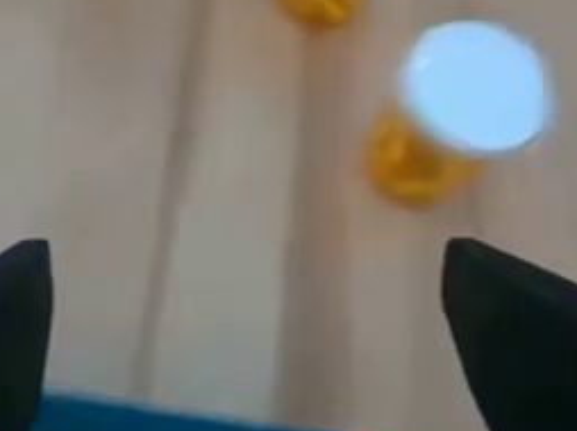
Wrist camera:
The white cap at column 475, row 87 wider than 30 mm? yes
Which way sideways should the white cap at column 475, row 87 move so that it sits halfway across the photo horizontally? left
